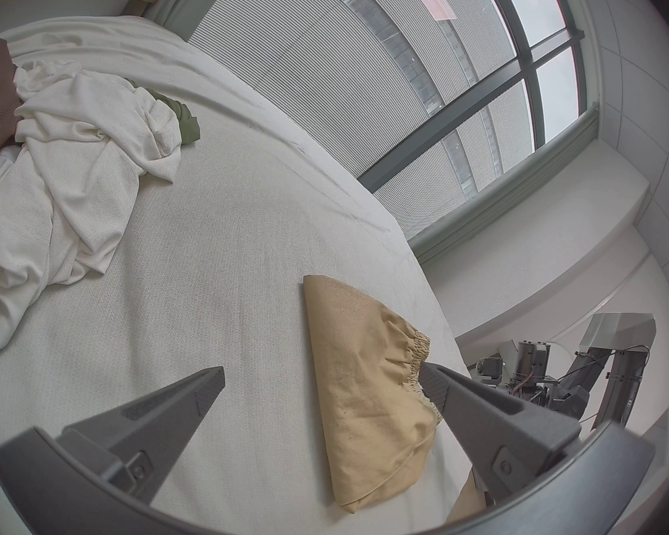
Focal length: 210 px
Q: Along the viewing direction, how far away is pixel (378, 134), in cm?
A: The depth is 118.2 cm.
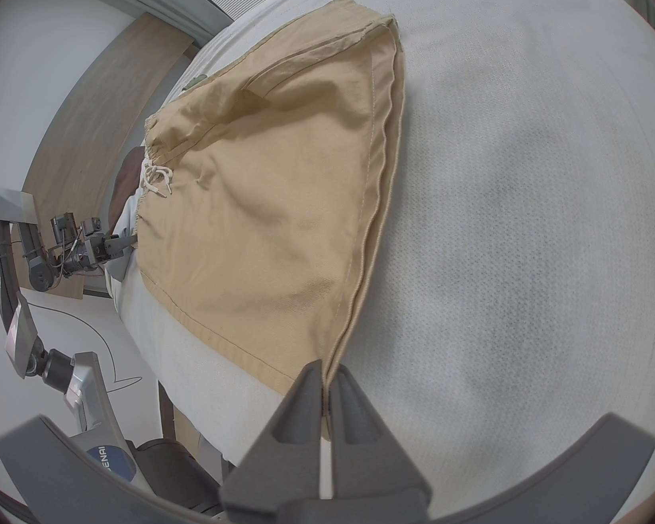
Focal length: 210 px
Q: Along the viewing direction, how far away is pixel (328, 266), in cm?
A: The depth is 11.3 cm.
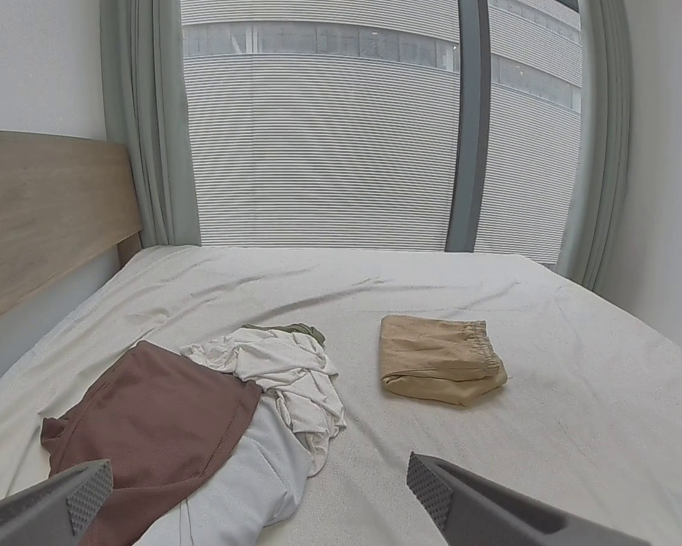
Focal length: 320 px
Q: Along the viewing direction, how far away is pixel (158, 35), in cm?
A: The depth is 96.2 cm.
